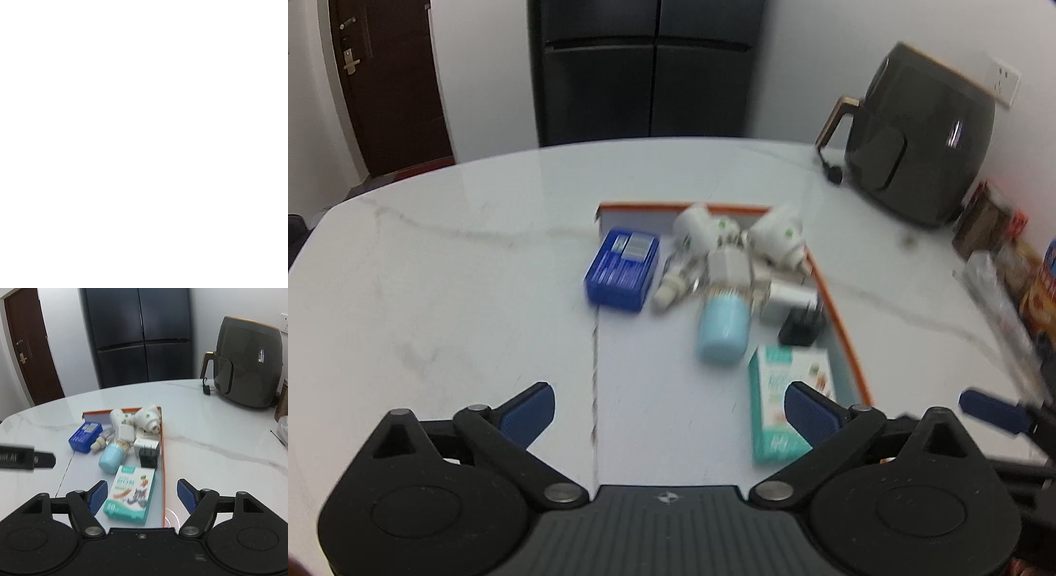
What's the depth of the surface at (240, 445) in this frame?
Options: 248 millimeters | 365 millimeters | 114 millimeters | 168 millimeters
Answer:
365 millimeters
Could you figure out which of the teal box located at (130, 494) and the dark air fryer located at (249, 368) is farther away?
Options: the dark air fryer | the teal box
Answer:
the dark air fryer
The surface at (42, 327) vs the orange-edged tray located at (162, 448): is the first one nearer the camera?
Options: No | Yes
Answer:
No
For my depth test, please say which of the blue box located at (85, 437) and the black plug located at (149, 457) is the farther object.
Options: the black plug | the blue box
Answer:
the blue box
I'd like the distance from the camera to the light blue container located at (111, 457).
Options: 161 millimeters | 320 millimeters
Answer:
320 millimeters
is the camera less than 200 millimeters away from the white marble table located at (207, 430)
Options: No | Yes
Answer:
No
From the camera, how far is the surface at (100, 326)?
Options: 797 millimeters | 1130 millimeters
Answer:
1130 millimeters
Any idea how far the black plug located at (149, 457) is from the dark air fryer located at (249, 368)?
Options: 404 millimeters | 1777 millimeters | 3725 millimeters | 847 millimeters
Answer:
404 millimeters
